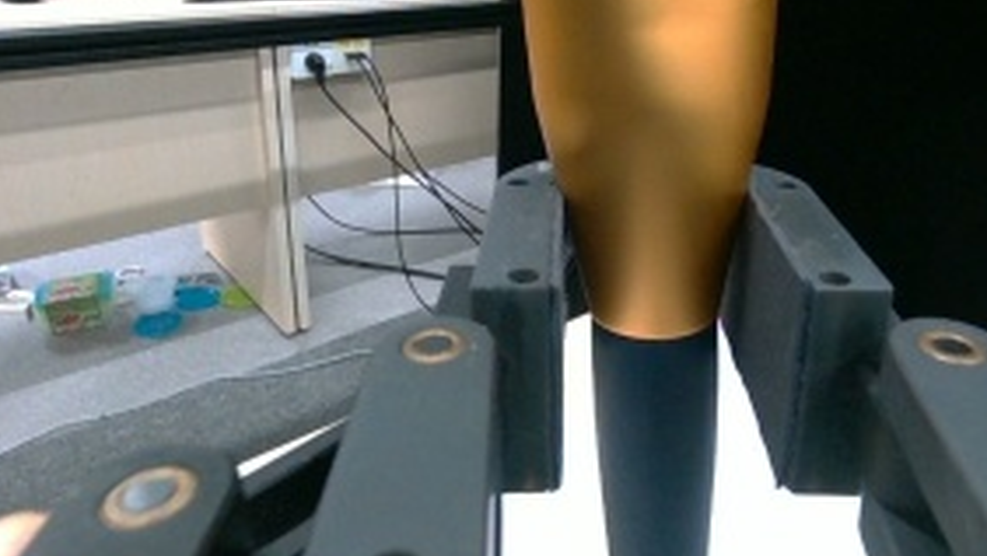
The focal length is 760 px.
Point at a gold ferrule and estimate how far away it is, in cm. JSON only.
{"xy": [649, 22], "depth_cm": 8.5}
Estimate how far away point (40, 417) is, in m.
1.431
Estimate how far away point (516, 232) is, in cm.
9.0
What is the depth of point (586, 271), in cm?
10.9
